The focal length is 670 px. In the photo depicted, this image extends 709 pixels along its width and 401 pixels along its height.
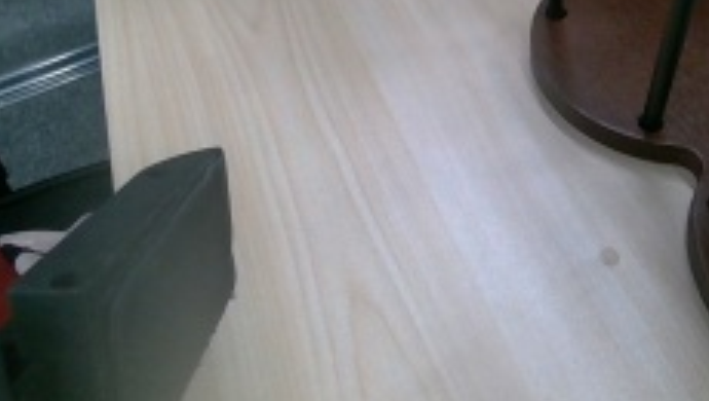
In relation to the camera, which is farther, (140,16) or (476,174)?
(140,16)

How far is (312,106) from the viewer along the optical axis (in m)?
0.271

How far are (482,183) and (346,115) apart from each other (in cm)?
6.3

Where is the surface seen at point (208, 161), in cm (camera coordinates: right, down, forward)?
(-2.0, -0.6, 9.6)

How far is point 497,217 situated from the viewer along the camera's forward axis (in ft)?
0.741

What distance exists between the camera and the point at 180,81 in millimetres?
294

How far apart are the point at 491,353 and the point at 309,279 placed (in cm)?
6.5

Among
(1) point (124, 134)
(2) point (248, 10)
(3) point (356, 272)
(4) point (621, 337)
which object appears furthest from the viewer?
(2) point (248, 10)

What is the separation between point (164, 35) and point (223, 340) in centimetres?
15.8

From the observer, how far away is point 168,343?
0.081 meters

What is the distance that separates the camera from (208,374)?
0.217 m

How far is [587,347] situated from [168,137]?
0.177 m

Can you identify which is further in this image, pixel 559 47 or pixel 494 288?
pixel 559 47

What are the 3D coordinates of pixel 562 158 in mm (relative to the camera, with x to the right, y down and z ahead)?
(75, -15, 233)

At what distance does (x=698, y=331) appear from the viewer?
0.191 metres

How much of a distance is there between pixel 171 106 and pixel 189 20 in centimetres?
5.4

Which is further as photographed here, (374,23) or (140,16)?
(140,16)

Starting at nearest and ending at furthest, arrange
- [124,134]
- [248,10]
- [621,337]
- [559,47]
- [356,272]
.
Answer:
[621,337], [356,272], [559,47], [124,134], [248,10]

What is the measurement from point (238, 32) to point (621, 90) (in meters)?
0.170

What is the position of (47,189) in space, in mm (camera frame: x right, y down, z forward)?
(-200, -9, 466)

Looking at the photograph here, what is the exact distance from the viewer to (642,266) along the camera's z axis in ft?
0.674

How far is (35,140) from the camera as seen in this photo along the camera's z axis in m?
1.261

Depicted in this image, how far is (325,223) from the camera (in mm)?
238
